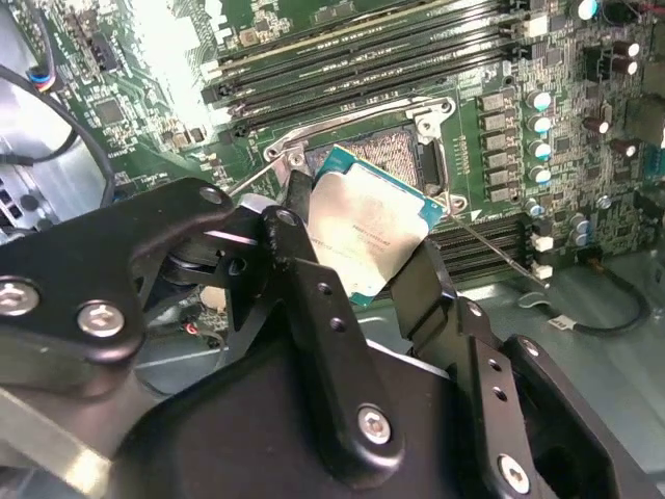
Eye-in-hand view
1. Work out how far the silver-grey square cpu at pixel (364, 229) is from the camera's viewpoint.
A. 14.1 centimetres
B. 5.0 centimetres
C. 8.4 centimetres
A
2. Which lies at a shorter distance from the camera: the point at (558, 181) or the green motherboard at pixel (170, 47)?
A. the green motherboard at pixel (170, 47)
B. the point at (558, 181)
A
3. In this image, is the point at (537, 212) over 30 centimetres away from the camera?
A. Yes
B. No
B
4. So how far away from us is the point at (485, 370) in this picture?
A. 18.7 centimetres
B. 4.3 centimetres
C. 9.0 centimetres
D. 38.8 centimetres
C
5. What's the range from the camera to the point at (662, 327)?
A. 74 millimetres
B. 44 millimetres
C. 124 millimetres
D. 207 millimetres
D
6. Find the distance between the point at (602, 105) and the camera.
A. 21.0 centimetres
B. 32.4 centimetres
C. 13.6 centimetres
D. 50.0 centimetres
A
